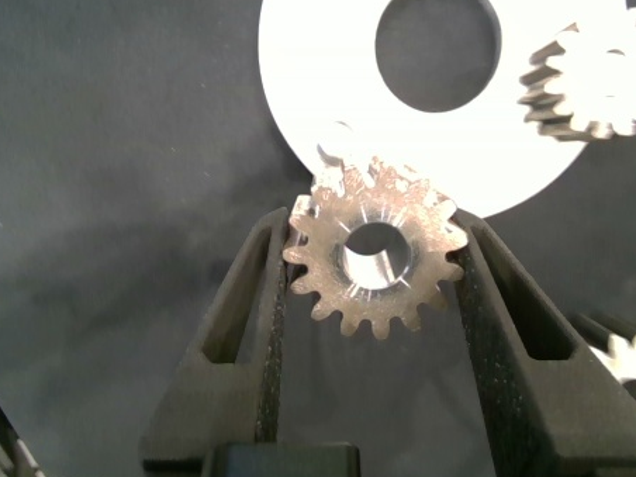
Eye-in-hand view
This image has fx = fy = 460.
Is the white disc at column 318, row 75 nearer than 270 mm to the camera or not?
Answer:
yes
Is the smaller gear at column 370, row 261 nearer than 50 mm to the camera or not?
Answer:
no
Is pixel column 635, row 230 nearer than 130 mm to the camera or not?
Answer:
no
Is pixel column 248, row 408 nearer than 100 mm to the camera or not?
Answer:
yes
